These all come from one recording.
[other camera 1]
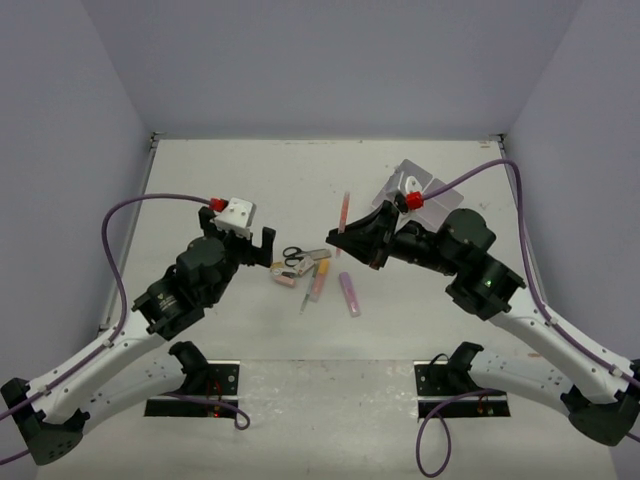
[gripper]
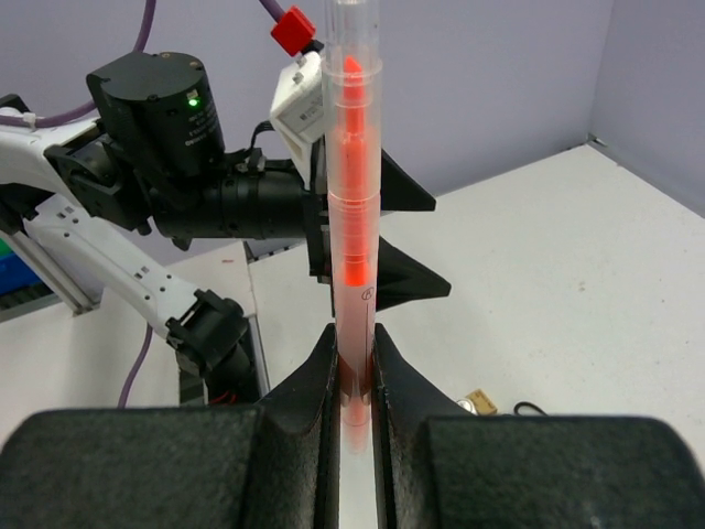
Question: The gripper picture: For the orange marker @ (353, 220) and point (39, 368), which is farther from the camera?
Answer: Point (39, 368)

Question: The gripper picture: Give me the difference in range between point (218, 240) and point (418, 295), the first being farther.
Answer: 492 mm

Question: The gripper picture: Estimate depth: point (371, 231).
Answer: 86 mm

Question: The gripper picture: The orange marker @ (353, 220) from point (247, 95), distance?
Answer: 650 mm

